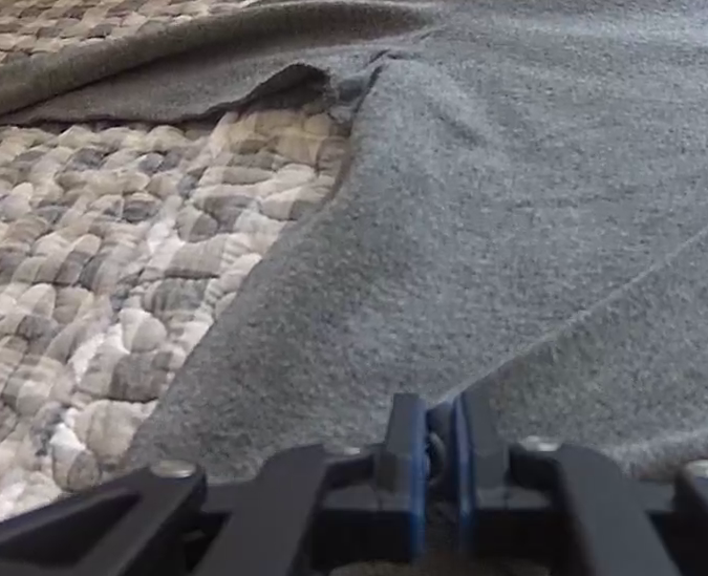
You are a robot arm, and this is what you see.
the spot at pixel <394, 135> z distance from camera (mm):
235
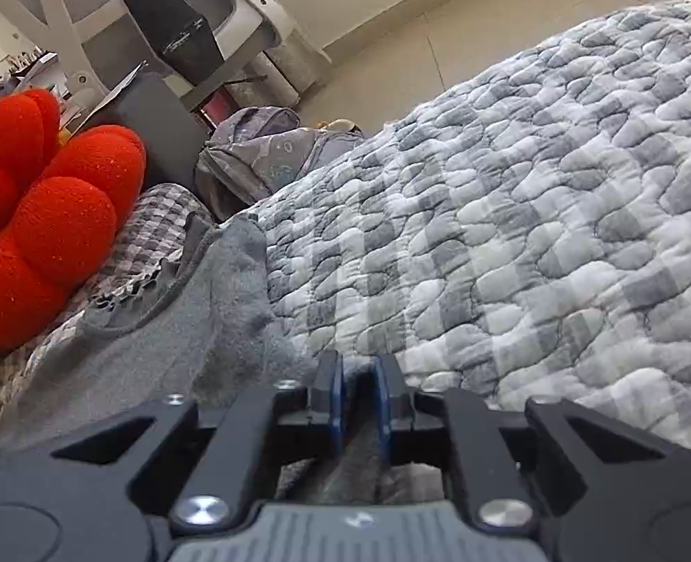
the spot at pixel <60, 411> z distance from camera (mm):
336
